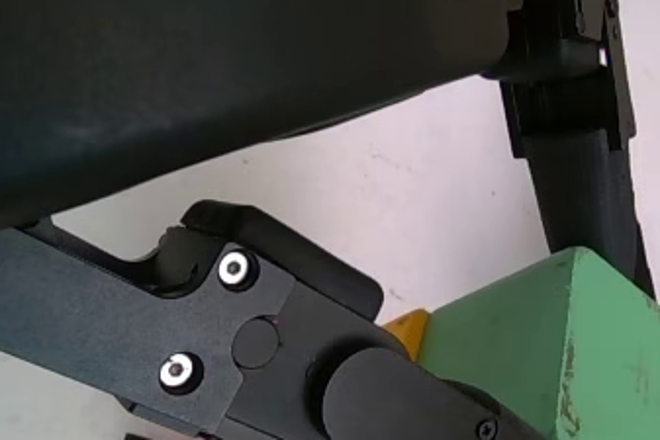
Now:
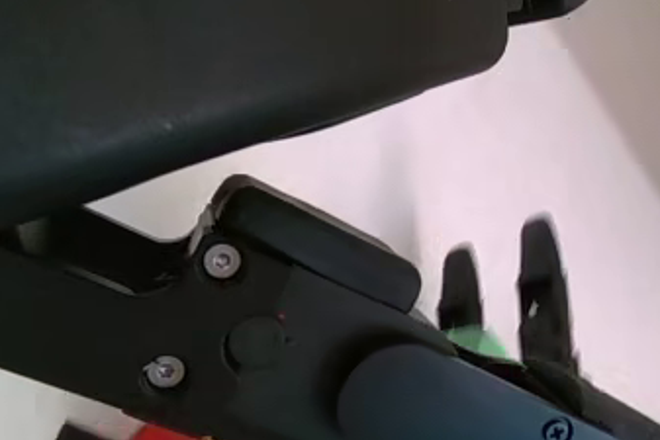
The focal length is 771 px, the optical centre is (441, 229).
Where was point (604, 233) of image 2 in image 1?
out of view
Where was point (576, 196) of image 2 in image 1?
out of view
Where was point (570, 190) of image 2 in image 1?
out of view
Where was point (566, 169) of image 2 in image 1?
out of view
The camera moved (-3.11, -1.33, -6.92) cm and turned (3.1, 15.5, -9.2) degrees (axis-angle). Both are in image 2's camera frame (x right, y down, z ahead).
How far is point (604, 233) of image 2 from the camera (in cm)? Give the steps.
In image 1: out of view, so can't triangulate
Depth by eye ≈ 70.0 cm
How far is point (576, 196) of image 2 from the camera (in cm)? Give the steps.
In image 1: out of view, so can't triangulate
Depth by eye ≈ 64.9 cm
